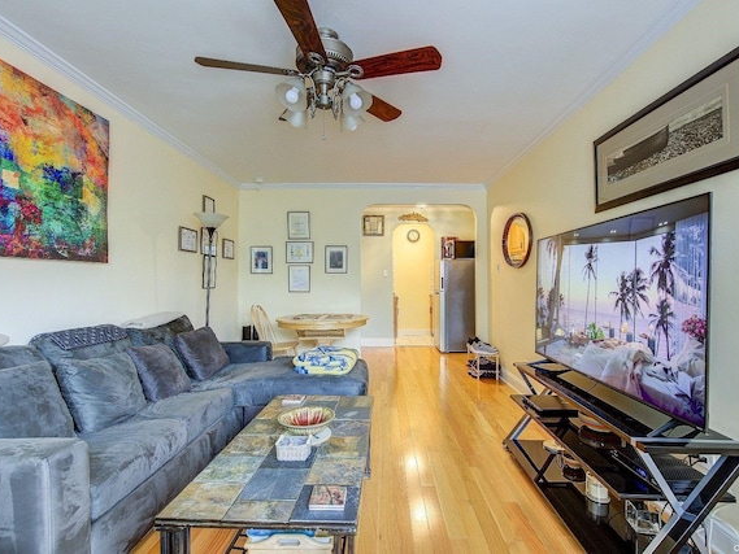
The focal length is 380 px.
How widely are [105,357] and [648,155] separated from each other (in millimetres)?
3180

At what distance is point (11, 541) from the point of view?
1185 mm

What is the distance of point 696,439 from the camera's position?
136 centimetres

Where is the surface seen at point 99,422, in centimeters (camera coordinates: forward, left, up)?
(191, 134, -72)

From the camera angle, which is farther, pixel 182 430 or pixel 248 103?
pixel 248 103

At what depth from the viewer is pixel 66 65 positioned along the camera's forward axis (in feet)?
7.54

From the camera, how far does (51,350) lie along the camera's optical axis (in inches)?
80.3

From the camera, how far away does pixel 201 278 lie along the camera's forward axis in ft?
13.5

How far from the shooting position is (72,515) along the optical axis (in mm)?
1261

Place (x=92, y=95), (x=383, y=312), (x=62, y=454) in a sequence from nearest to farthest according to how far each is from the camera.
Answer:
1. (x=62, y=454)
2. (x=92, y=95)
3. (x=383, y=312)

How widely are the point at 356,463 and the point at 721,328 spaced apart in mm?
1610

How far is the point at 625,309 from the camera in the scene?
1723mm

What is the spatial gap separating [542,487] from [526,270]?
2151 mm

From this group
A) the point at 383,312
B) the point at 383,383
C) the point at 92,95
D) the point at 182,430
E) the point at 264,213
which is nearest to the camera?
the point at 182,430

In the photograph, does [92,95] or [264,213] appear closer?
[92,95]

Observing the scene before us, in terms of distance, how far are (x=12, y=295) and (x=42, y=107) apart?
3.47 ft

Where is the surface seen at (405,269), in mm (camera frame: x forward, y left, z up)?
(7694, -741, 156)

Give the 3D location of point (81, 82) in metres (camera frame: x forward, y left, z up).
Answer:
(2.44, 1.82, 1.23)

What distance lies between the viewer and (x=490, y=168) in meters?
4.26

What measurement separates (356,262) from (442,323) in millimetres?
1995

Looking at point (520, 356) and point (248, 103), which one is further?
point (520, 356)

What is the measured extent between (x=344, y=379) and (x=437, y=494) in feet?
3.33

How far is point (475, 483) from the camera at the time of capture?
2.16 metres
